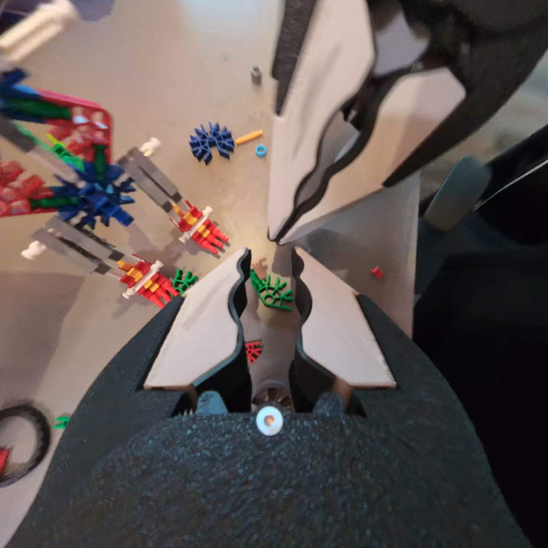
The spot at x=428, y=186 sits 1308 millimetres from the camera.
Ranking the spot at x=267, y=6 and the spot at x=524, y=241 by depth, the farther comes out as the spot at x=524, y=241.
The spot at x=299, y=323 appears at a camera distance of 179 millimetres.
